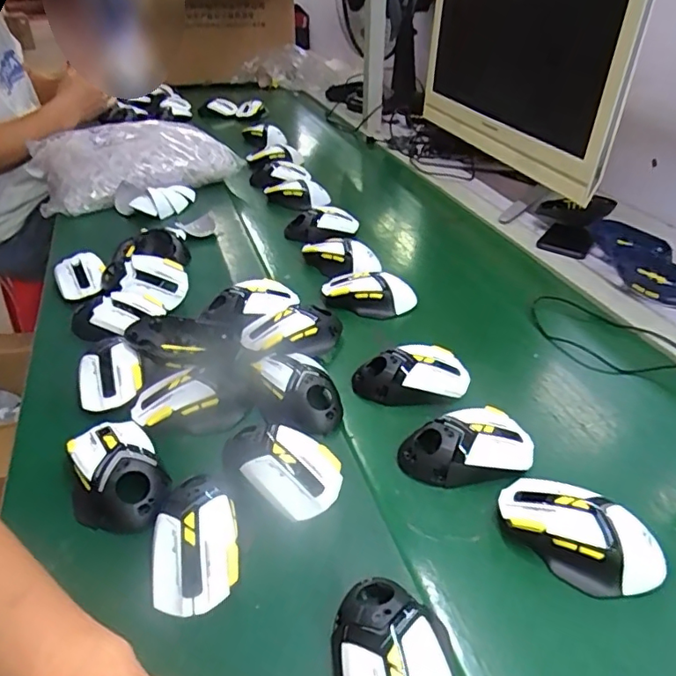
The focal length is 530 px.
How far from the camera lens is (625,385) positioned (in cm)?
58.6

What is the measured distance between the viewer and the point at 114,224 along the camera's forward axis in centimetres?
93.4

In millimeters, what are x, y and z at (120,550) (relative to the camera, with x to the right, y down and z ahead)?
(-172, 168, 419)

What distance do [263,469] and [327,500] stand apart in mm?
58

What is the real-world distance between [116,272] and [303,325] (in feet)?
0.868

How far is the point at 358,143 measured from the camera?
4.499 feet

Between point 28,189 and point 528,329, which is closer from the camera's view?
point 528,329

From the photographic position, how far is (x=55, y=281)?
0.715m

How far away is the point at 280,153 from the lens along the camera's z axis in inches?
45.66

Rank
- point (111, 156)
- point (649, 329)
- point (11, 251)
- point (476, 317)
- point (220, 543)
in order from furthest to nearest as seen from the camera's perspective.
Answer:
1. point (11, 251)
2. point (111, 156)
3. point (476, 317)
4. point (649, 329)
5. point (220, 543)

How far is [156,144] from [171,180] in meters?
0.100

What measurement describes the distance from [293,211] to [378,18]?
0.842 meters

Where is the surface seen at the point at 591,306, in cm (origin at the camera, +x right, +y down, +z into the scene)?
(33.5, -4.1, 70.4)

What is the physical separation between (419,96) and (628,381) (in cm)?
128.6

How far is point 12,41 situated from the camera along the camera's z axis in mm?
1313

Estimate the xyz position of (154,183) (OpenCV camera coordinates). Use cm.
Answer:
(-33.2, -27.9, 96.1)

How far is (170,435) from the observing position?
0.489 m

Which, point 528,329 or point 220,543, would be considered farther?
point 528,329

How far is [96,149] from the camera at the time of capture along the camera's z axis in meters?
0.985

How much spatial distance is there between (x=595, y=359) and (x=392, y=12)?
130.5 cm

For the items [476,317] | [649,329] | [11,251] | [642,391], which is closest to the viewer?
[642,391]

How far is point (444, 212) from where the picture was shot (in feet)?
3.400
